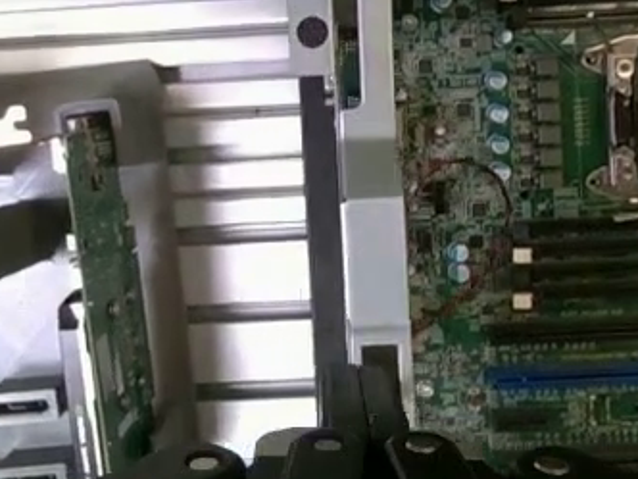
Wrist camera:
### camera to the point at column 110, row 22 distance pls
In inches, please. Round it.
14 in

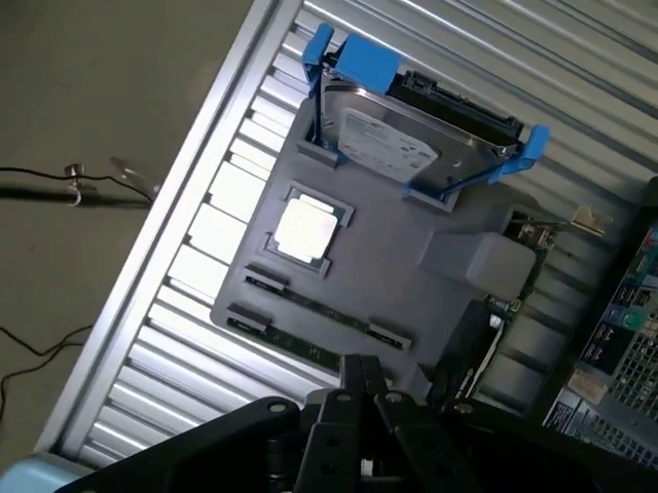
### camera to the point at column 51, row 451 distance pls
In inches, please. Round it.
14 in

